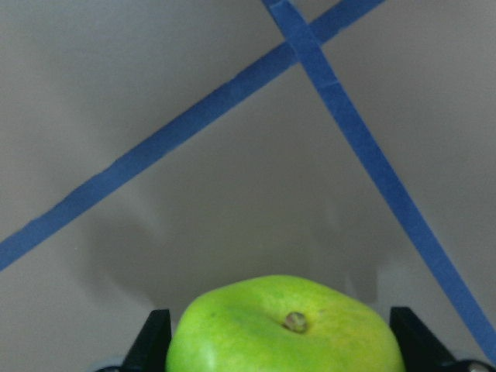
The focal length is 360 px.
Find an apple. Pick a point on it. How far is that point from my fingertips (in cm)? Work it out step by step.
Where the fingertips would meet: pixel (277, 316), depth ~ 16.0 cm
Apple: pixel (273, 323), depth ~ 12.4 cm
Ahead = object depth - fingertip depth = 12.4 - 16.0 = -3.6 cm
Right of the fingertips ~ -0.4 cm
Down from the fingertips ~ -1.0 cm
Total distance = sqrt(ahead**2 + right**2 + down**2) = sqrt((-3.6)**2 + (-0.4)**2 + (-1.0)**2) = 3.8 cm
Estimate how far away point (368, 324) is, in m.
0.128
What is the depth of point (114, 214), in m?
0.152
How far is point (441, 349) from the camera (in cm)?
11.1
